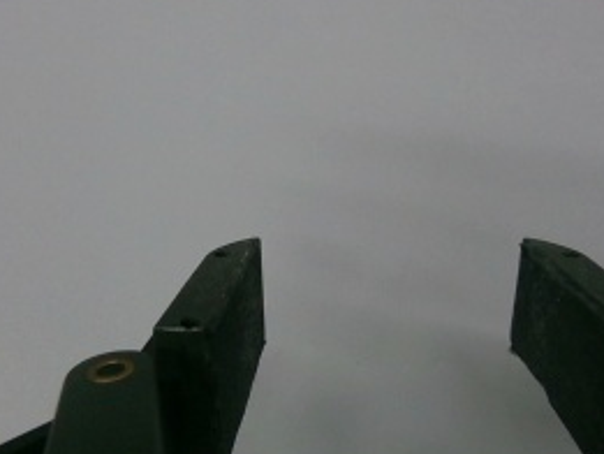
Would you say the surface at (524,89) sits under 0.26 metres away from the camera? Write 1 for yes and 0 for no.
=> 1
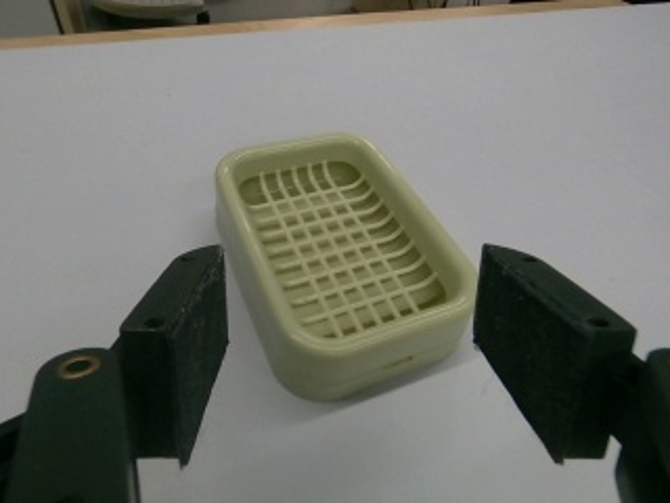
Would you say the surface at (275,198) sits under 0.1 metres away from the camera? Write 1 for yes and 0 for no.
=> 0
